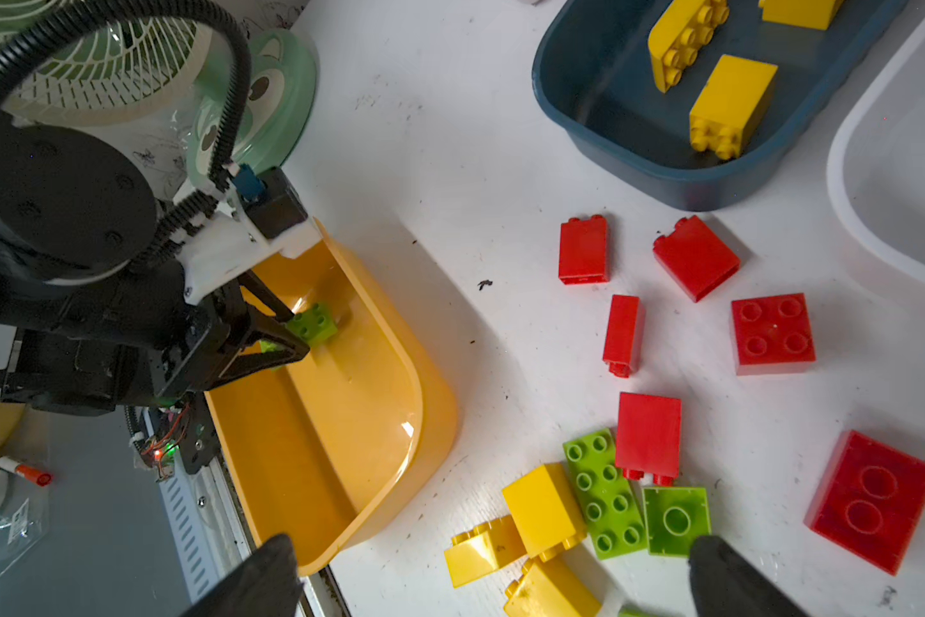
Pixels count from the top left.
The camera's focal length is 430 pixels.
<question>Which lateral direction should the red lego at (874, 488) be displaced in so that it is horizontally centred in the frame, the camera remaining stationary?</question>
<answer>left</answer>
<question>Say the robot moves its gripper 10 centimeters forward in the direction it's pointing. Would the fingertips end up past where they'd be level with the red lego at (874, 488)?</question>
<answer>yes</answer>
